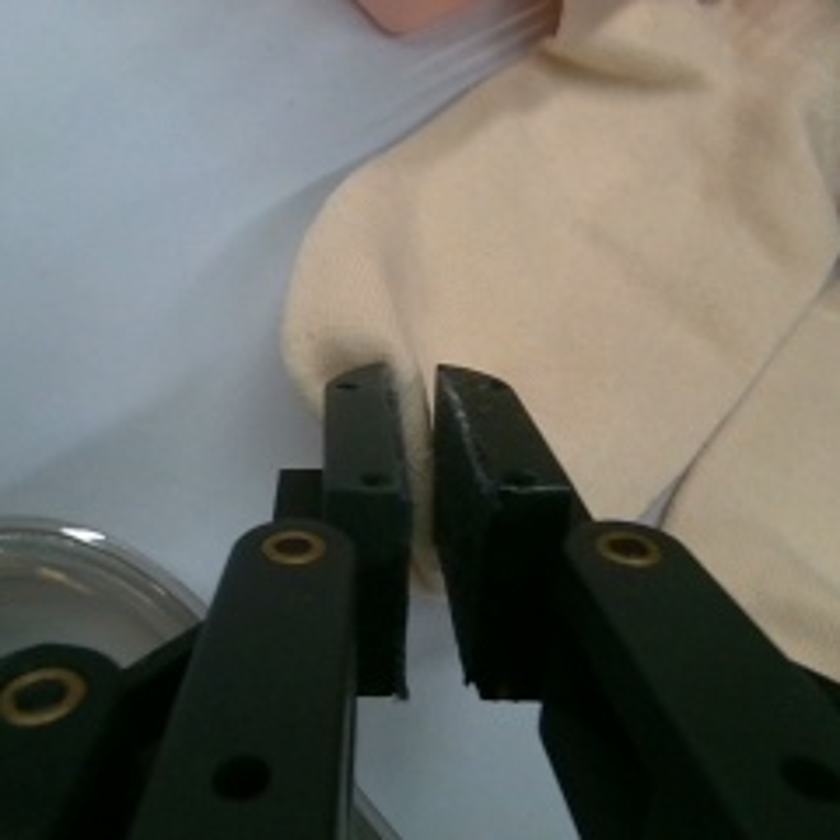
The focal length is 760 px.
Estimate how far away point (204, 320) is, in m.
0.130
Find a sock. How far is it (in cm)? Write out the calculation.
Pixel: (579, 246)
Edges: (449, 108), (767, 355)
Apparent size = sqrt((767 - 449)^2 + (355 - 108)^2) = 403 px
Real size ≈ 8.2 cm
Depth = focal length * real size / apparent size = 760 * 8.2 / 403 = 15.5 cm
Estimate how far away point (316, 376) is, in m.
0.107
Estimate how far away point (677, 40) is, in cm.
16.6
